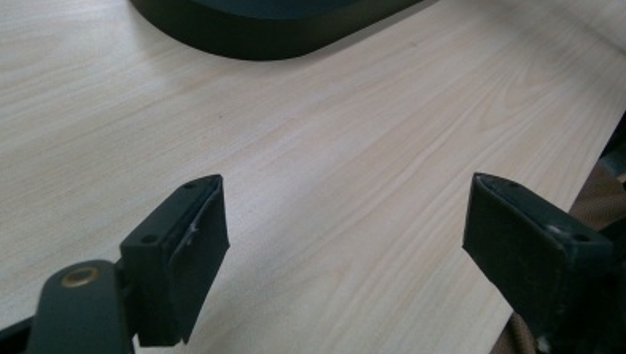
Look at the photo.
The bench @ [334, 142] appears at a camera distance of 19.0 centimetres.
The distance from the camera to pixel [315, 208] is 16.6 centimetres.
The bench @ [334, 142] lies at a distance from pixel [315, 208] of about 4.3 centimetres.
